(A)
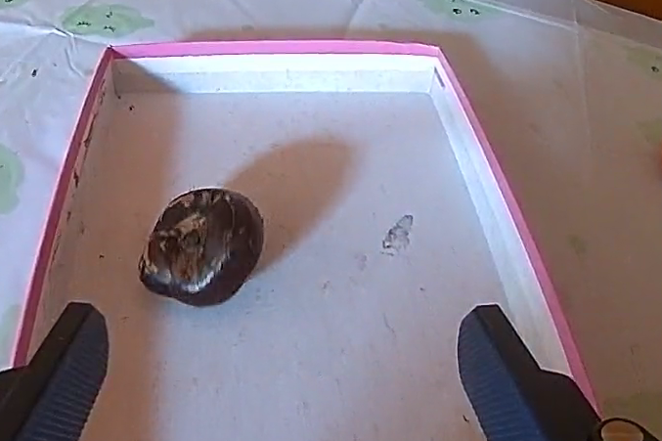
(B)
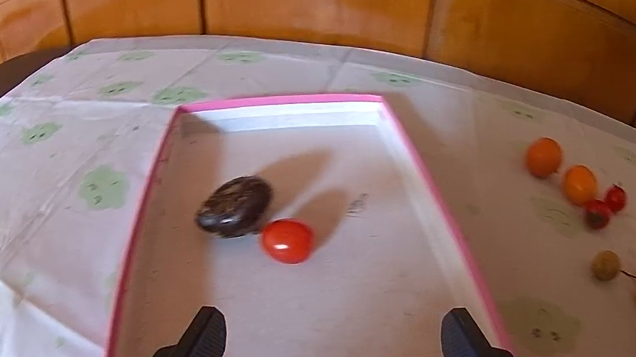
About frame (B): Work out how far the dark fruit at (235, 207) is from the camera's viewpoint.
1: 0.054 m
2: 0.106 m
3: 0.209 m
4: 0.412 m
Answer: 3: 0.209 m
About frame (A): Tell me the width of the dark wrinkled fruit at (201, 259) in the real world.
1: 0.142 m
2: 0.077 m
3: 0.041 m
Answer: 3: 0.041 m
